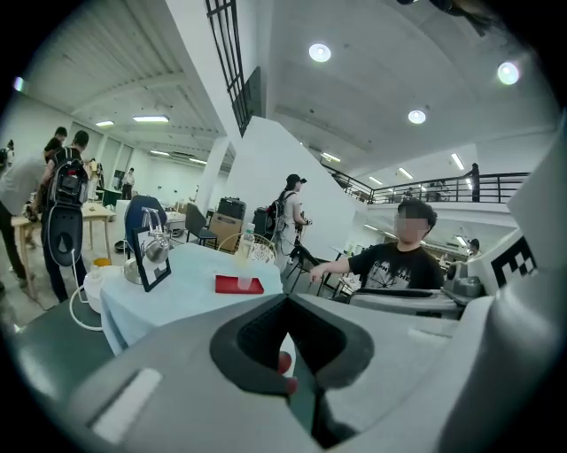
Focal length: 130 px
camera range to the spot at x=265, y=266:
0.79 meters
measured depth of the spot at x=201, y=139:
3.10 meters
lens-to-spot at x=361, y=124 distance:
4.04 meters
camera range to the spot at x=345, y=119:
4.17 meters
front-most of the spot at x=316, y=176, the spot at x=187, y=156:
the spot at x=316, y=176
depth to the spot at x=251, y=201:
3.26 meters
